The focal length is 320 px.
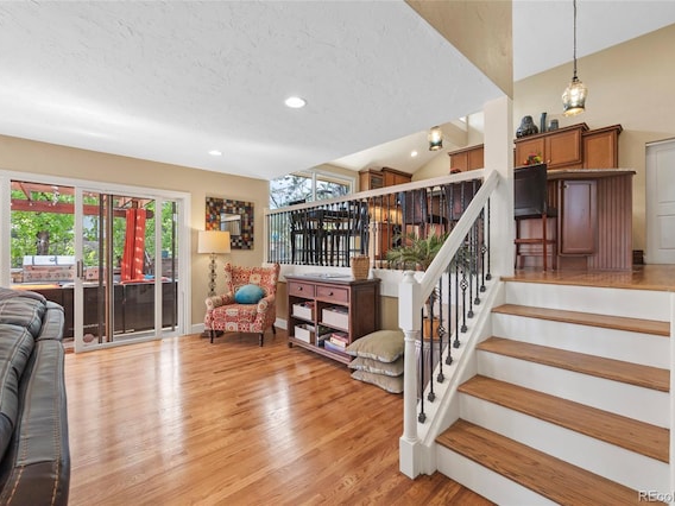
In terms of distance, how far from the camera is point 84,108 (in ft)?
8.83

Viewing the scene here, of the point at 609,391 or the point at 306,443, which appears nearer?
the point at 609,391

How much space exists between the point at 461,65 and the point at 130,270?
4.42 meters

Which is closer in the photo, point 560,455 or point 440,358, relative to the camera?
point 560,455

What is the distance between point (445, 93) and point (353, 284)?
1.87 m

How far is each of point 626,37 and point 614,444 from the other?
606cm

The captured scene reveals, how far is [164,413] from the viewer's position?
232 cm

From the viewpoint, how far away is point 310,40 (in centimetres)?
188

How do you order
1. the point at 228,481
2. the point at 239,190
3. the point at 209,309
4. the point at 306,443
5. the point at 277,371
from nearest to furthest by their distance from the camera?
1. the point at 228,481
2. the point at 306,443
3. the point at 277,371
4. the point at 209,309
5. the point at 239,190

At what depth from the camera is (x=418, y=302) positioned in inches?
67.2

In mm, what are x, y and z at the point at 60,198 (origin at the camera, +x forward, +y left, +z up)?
(3934, 3431, 667)

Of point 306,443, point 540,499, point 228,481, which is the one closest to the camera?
point 540,499

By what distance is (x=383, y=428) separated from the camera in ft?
7.08

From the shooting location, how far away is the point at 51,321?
1351 mm

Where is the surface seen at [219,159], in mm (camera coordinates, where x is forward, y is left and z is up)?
(4261, 1579, 1242)

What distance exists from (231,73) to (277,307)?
138 inches

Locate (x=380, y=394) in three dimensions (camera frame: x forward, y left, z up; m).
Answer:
(2.67, -0.36, -1.18)

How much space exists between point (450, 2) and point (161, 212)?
4.14 metres

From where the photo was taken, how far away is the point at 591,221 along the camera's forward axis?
141 inches

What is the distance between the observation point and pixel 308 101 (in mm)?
2629

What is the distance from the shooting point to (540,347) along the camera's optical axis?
6.44ft

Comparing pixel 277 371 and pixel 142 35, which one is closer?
pixel 142 35

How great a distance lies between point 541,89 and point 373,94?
4.85 metres
